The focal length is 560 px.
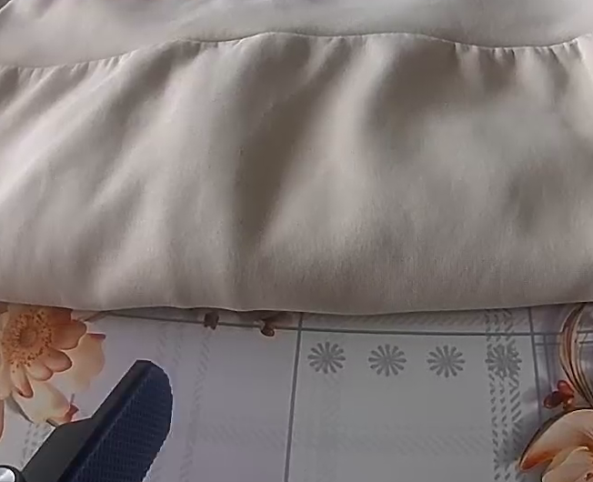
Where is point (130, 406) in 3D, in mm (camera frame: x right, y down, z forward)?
(-31, 30, 96)

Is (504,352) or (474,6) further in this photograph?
(474,6)

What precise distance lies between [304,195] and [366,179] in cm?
2.7

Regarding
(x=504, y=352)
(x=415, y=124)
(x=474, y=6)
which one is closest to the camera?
(x=504, y=352)

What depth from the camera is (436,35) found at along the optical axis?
0.30m

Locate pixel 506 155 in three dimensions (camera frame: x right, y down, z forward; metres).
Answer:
(0.094, -0.038, 0.239)

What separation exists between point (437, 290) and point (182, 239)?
0.11m

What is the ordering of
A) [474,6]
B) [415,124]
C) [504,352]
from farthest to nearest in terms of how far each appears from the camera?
[474,6]
[415,124]
[504,352]

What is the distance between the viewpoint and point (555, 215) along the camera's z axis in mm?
221

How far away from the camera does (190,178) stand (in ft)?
0.78

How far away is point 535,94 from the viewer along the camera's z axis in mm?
277

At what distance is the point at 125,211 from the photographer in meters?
0.24

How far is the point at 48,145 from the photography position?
269mm

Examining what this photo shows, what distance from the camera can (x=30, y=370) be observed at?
0.24 meters

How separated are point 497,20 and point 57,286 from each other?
0.29 meters

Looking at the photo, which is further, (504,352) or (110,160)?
(110,160)

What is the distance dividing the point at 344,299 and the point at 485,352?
65 mm

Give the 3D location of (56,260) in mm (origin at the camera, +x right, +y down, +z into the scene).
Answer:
(-110, 10, 240)

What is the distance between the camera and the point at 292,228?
22.7 centimetres

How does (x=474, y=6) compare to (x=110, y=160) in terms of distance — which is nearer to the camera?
(x=110, y=160)

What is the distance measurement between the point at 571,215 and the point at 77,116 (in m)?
0.25

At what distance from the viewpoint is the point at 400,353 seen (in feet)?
0.76

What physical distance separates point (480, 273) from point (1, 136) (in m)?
0.28
